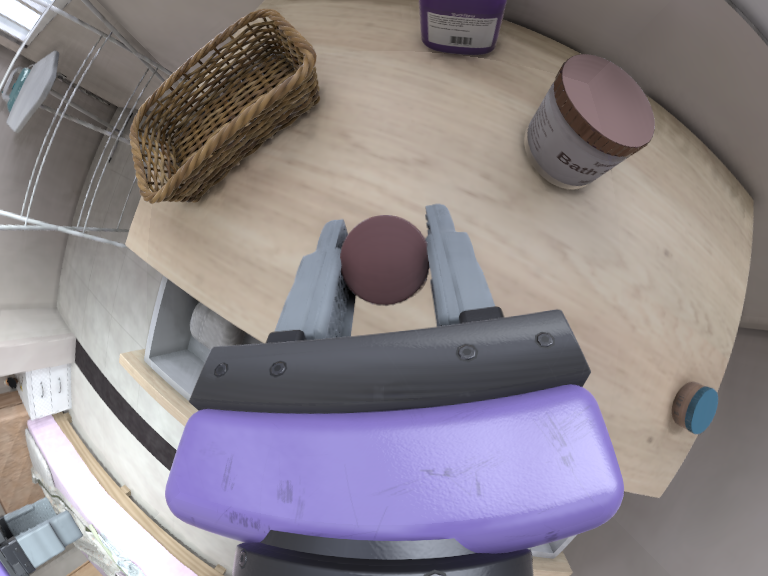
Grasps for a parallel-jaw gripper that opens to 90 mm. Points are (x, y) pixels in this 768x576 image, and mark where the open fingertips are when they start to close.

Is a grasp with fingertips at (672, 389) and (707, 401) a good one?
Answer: Yes

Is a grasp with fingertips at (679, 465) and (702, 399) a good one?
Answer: No

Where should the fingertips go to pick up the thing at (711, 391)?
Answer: [[674, 433], [699, 373]]

